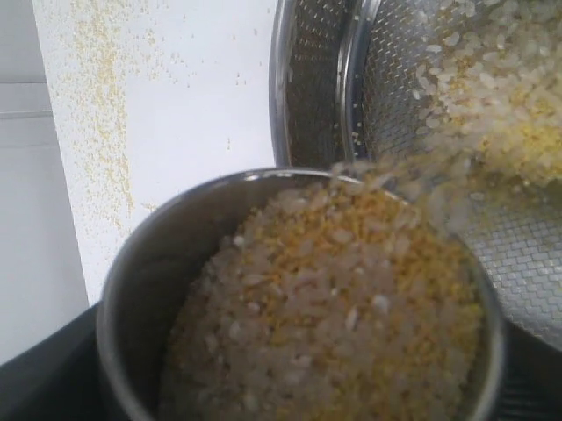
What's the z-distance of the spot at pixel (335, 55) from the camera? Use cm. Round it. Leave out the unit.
18

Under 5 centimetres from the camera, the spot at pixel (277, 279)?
no

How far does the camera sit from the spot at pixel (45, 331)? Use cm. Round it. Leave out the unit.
89

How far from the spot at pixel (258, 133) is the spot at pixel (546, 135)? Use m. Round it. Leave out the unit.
0.15

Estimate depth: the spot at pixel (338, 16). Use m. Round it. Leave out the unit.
0.17

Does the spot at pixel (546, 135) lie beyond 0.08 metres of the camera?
yes

